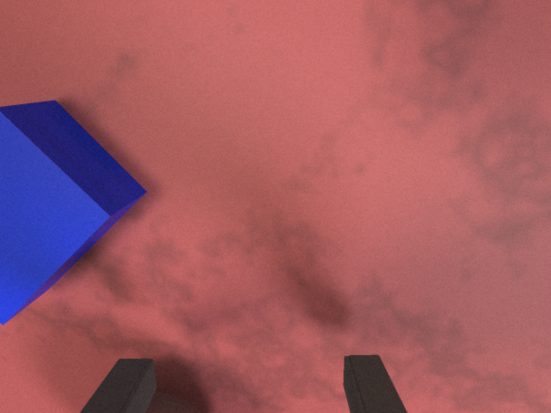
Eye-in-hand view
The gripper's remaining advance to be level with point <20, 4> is 0.017 m.
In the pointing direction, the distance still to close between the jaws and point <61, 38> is 0.016 m.
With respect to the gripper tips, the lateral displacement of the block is 0.055 m left.
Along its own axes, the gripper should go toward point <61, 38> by 0.053 m left and 0.098 m up.
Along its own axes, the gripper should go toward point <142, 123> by 0.032 m left and 0.075 m up.
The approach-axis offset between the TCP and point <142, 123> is 0.017 m.
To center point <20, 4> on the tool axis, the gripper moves 0.063 m left and 0.107 m up.
